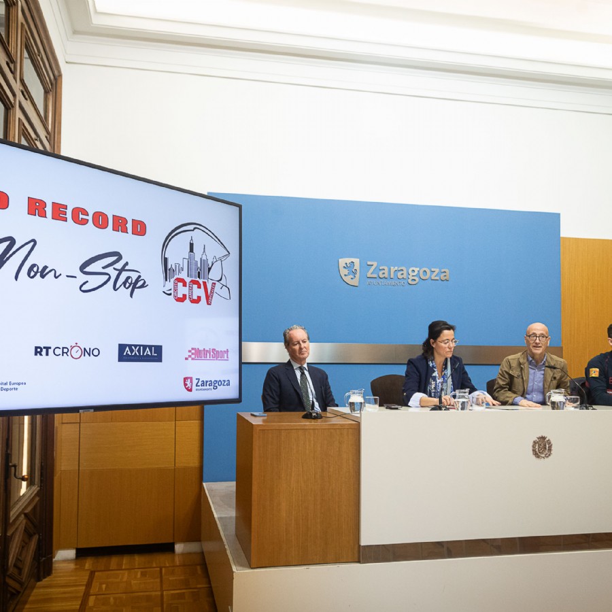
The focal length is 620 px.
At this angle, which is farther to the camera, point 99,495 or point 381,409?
point 99,495

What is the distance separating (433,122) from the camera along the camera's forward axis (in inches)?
204

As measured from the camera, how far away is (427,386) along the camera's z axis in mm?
3910

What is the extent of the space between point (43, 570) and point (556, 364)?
347cm

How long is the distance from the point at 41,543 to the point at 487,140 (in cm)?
450

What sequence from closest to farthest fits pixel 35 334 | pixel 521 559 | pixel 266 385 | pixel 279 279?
pixel 35 334
pixel 521 559
pixel 266 385
pixel 279 279

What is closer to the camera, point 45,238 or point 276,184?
point 45,238

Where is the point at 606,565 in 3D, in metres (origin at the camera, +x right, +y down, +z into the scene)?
(1.42, 1.22, 2.93)

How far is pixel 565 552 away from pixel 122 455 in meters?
2.96

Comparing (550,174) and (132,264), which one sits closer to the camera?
(132,264)

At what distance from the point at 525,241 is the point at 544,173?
25.6 inches

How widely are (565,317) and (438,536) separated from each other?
310 centimetres

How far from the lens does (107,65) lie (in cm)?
461

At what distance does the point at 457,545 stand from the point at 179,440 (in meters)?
2.39

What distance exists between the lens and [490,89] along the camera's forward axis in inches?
208

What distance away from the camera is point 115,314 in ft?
7.25

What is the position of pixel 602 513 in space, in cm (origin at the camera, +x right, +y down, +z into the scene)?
(142, 100, 299)

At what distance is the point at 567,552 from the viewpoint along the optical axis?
291 centimetres

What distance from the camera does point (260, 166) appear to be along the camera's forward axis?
4859mm

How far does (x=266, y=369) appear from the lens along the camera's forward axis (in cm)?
473

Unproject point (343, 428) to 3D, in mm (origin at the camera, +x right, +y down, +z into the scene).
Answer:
(163, 536, 2736)

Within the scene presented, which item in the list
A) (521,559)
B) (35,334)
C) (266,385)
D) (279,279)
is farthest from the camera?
(279,279)

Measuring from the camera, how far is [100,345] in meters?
2.16
